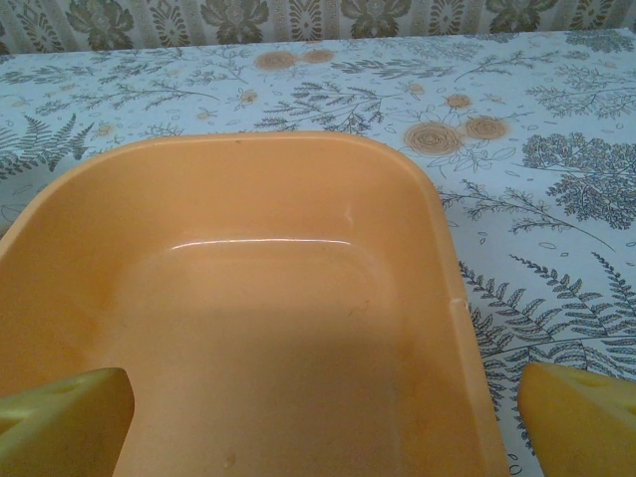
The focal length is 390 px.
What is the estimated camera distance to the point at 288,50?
38.0 centimetres

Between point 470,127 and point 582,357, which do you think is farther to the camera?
point 470,127

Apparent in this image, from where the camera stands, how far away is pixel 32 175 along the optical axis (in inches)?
10.81

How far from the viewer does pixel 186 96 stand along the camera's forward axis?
1.096 feet

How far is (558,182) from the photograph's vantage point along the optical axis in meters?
0.24

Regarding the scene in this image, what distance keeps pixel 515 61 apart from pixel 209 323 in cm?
34.0

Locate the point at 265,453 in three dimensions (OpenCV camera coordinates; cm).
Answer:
(-2.0, 8.3, 14.8)

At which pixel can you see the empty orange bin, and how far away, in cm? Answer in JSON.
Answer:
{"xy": [437, 238], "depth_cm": 13.2}

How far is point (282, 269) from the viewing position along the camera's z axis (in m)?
0.20

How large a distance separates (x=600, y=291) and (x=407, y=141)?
0.488 feet

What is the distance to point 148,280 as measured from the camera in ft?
0.66

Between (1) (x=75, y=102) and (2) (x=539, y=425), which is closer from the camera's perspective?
(2) (x=539, y=425)

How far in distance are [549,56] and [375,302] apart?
30.9 cm

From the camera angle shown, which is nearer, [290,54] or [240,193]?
[240,193]

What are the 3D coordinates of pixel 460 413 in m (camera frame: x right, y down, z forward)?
(0.038, 0.047, 0.103)

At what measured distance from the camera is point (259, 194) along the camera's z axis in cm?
19.5

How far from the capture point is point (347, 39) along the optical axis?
38.8 centimetres

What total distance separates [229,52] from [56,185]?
0.28 m
